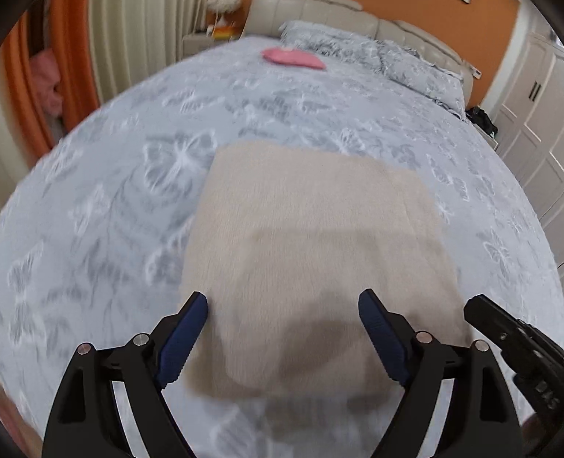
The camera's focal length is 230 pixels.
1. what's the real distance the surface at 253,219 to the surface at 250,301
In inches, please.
2.4
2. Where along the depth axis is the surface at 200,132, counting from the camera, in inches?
12.7
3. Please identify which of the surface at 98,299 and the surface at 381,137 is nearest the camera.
surface at 98,299
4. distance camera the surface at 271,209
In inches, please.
6.7
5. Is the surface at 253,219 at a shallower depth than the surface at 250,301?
no
